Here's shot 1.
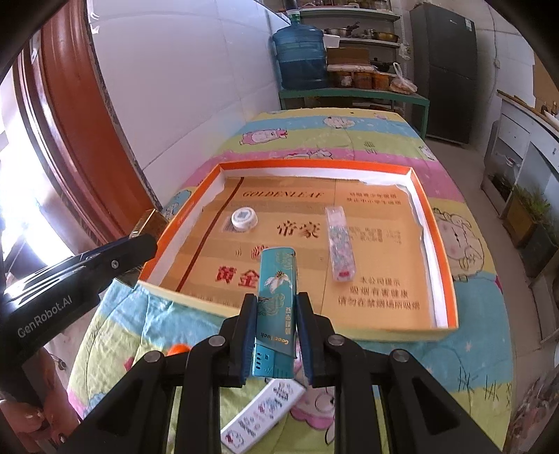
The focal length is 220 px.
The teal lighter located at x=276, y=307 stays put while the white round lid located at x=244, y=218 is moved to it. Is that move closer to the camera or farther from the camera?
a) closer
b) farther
a)

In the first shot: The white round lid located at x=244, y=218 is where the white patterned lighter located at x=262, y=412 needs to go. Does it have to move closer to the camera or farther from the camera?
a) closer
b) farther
b)

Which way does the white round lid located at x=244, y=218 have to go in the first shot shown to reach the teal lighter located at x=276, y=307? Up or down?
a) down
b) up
a)

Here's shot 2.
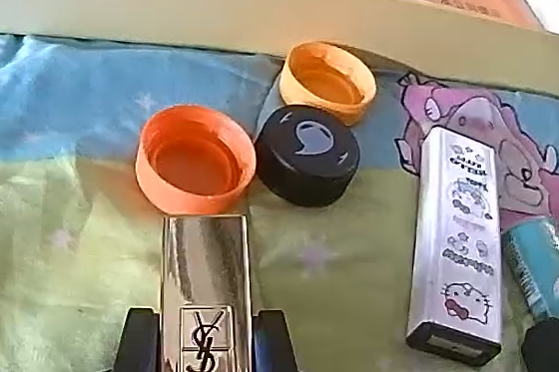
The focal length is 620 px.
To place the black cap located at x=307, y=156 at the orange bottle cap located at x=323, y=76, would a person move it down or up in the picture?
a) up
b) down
a)

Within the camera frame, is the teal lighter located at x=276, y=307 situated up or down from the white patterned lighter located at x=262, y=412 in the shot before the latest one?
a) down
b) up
b)

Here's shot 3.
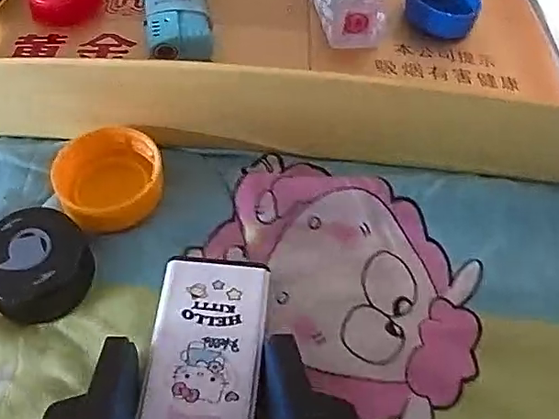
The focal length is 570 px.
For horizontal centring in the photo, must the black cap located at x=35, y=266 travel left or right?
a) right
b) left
a)

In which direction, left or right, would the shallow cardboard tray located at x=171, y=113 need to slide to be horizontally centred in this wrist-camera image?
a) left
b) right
b)

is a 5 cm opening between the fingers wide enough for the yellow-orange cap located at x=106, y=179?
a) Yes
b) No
a)

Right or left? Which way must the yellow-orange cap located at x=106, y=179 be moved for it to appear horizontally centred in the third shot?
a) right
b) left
a)

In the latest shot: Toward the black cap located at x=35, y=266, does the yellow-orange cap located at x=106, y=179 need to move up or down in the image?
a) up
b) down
b)

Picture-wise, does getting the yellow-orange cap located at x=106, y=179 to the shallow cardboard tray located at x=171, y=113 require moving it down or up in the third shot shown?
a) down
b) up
b)

